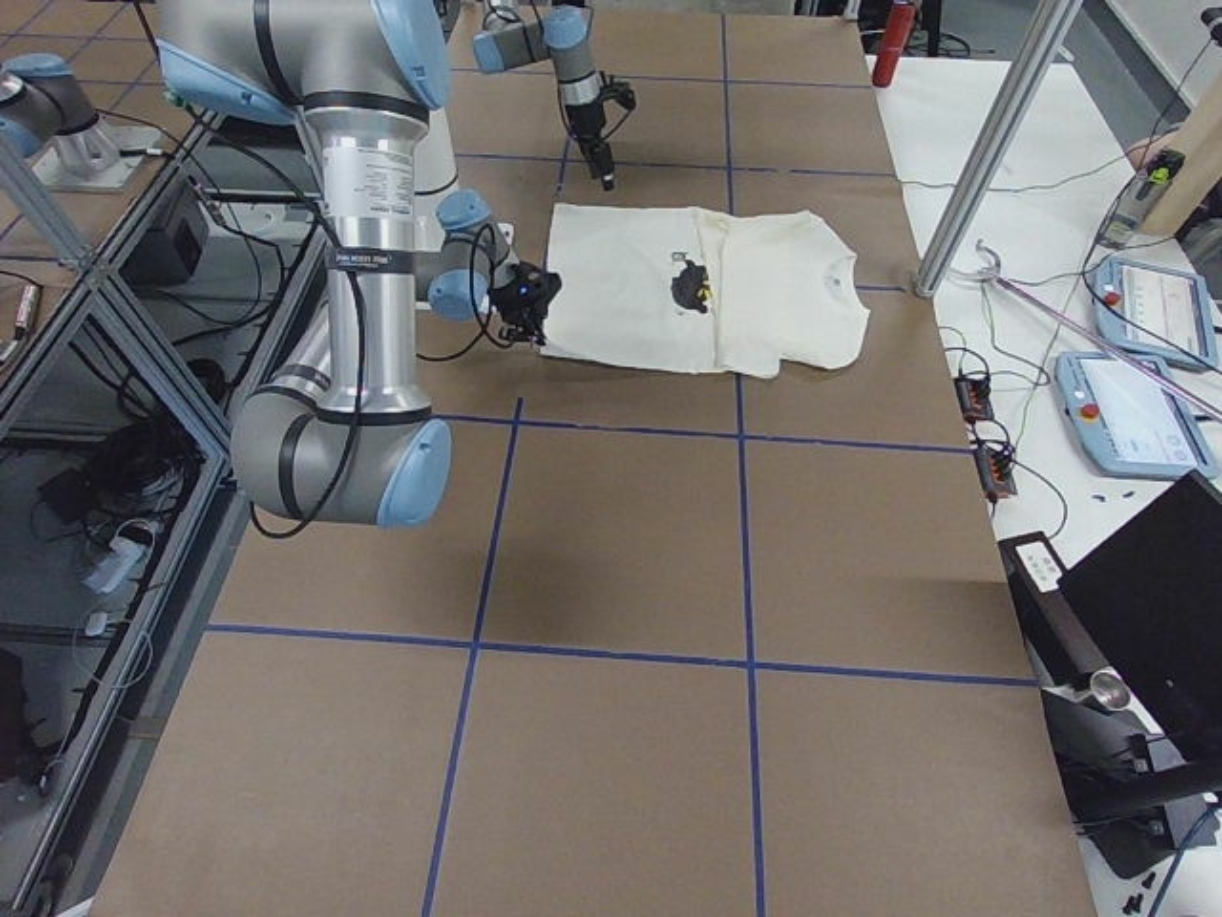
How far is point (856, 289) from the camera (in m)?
1.46
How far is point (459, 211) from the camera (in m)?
1.03
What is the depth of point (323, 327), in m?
0.89
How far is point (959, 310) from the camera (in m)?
1.57
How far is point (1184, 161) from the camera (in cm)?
157.0
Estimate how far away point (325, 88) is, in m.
0.63
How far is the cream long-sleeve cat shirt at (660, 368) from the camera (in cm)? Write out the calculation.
True size ≈ 43.4 cm
Opposite edges: (545, 356), (776, 379)
Size in the image = √((776 - 545)² + (379 - 356)²) = 232 px
Focal length ≈ 710 px
Depth = focal length × true size / size in the image = 710 × 43.4 / 232 = 132.8 cm
